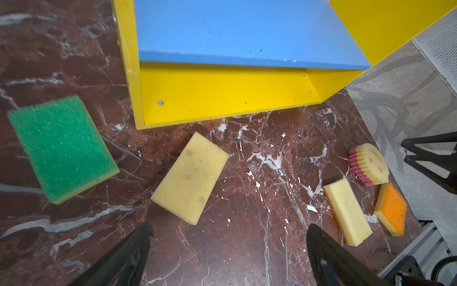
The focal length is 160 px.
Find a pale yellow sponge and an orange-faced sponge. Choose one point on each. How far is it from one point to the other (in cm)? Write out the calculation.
Pale yellow sponge: pixel (181, 194), depth ~ 22.6 cm
Orange-faced sponge: pixel (391, 204), depth ~ 41.8 cm
Gap across the image ~ 49.9 cm
Depth gap = 41.8 - 22.6 = 19.2 cm
Distance = sqrt(gap across the image**2 + depth gap**2) = sqrt(49.9**2 + 19.2**2) = 53.5 cm
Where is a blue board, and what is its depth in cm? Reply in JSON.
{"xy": [262, 33], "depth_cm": 23.5}
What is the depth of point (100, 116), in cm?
24.1
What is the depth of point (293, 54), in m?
0.247
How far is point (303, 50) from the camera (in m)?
0.266
